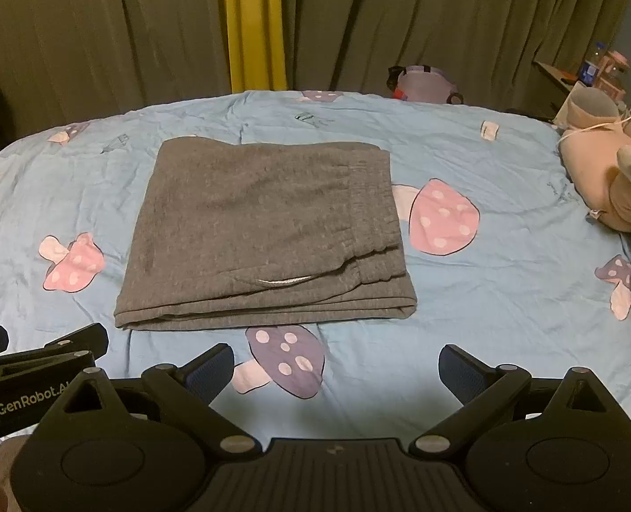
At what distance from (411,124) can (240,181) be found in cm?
35.5

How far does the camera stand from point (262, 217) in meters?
0.370

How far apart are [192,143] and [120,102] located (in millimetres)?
1266

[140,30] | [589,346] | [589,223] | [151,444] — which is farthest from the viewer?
[140,30]

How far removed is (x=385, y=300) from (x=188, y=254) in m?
0.223

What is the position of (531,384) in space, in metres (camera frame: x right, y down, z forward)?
(0.064, 0.038, 0.077)

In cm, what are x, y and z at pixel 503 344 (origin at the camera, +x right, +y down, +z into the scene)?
(21.8, 10.1, 32.7)

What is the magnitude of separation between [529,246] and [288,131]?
430mm

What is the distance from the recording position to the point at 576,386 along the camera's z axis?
6.4 centimetres

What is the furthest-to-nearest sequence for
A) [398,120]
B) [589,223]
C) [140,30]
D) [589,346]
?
[140,30] → [398,120] → [589,223] → [589,346]

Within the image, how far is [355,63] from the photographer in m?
1.183

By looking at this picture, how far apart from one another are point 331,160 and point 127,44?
1.309 m

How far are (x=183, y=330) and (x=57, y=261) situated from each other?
265 mm

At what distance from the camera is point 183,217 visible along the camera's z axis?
0.385 m

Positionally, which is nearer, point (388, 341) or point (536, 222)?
point (388, 341)

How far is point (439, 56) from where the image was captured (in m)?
1.100

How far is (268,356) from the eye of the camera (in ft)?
1.071

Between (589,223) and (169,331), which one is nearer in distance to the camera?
(169,331)

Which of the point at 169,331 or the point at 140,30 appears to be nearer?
the point at 169,331

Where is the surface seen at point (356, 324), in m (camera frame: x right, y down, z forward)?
(0.044, 0.074, 0.347)

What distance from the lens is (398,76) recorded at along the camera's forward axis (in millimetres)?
1163

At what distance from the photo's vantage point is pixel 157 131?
0.551 meters

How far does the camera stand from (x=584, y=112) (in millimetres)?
414
